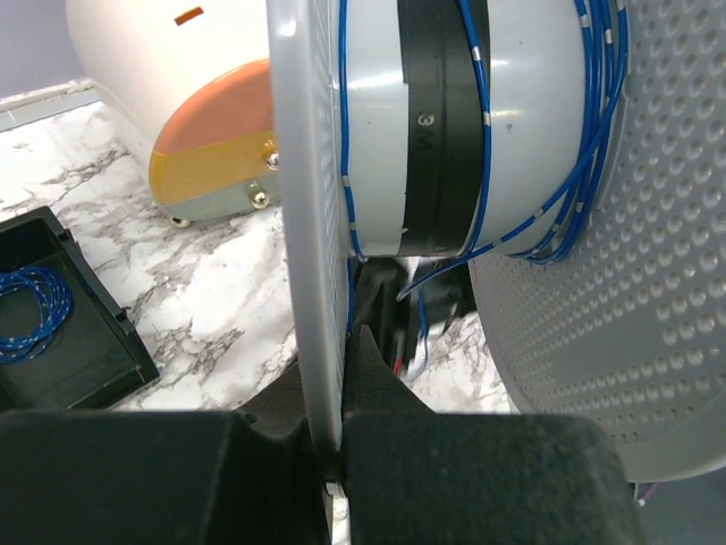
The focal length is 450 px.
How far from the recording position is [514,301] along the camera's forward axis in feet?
0.46

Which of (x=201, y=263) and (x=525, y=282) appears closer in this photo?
(x=525, y=282)

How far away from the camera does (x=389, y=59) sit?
0.08 metres

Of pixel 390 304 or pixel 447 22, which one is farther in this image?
pixel 390 304

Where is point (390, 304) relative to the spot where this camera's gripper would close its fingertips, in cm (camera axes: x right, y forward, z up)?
(2.4, 17.8, -0.1)

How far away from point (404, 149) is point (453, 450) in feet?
0.22

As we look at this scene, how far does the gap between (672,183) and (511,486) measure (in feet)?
0.24

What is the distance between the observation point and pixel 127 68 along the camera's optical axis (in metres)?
0.34

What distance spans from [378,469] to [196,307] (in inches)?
19.71

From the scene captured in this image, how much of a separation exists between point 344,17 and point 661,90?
60 mm

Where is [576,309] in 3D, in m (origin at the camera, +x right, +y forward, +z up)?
(0.052, 0.109, -0.008)

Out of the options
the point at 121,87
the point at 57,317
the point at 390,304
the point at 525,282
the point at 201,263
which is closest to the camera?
the point at 525,282

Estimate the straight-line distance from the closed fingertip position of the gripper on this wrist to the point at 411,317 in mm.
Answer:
193

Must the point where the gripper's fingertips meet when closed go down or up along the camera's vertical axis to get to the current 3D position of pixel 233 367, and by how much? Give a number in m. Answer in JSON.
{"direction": "down", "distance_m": 0.079}

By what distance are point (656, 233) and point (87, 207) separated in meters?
0.54

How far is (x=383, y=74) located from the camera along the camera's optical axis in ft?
0.28

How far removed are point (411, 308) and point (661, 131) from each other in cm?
26.1

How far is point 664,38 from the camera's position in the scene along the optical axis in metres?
0.08

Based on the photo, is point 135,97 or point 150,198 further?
point 150,198

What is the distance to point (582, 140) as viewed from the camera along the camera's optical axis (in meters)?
0.09

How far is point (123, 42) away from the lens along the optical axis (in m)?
0.34

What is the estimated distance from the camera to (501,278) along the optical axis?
150 millimetres

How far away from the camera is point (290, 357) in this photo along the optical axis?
20.37 inches

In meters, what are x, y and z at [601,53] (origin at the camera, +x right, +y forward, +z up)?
(0.045, 0.084, 0.043)

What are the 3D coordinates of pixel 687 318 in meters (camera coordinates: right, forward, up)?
(0.056, 0.077, -0.007)

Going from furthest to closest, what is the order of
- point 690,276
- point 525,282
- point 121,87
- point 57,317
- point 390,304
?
point 57,317 > point 121,87 > point 390,304 > point 525,282 > point 690,276

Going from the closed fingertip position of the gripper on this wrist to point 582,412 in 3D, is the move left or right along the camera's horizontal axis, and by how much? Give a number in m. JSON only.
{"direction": "right", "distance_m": 0.060}
